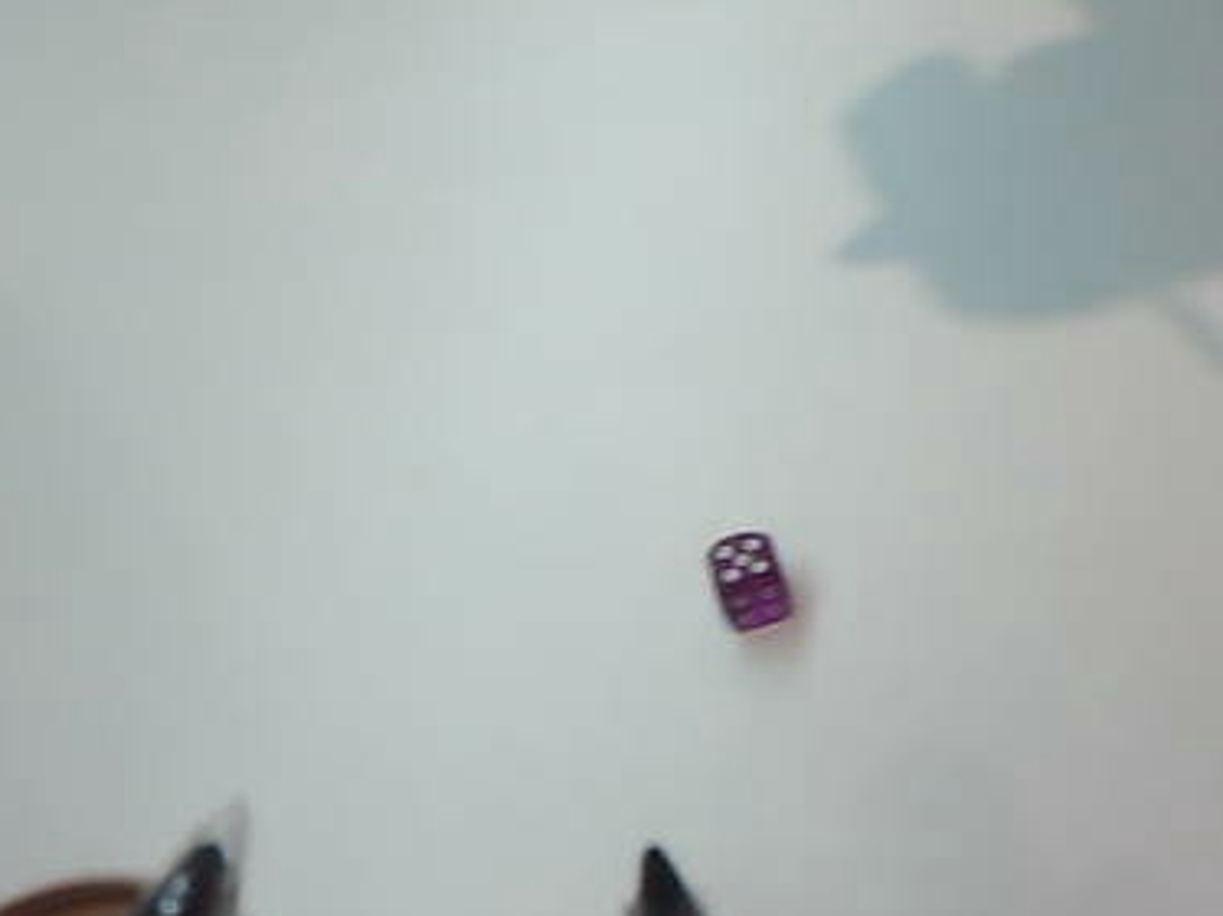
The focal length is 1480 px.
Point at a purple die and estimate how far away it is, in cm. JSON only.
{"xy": [750, 583], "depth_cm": 25.1}
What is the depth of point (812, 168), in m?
0.337
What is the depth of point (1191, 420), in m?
0.262
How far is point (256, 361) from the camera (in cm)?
34.3
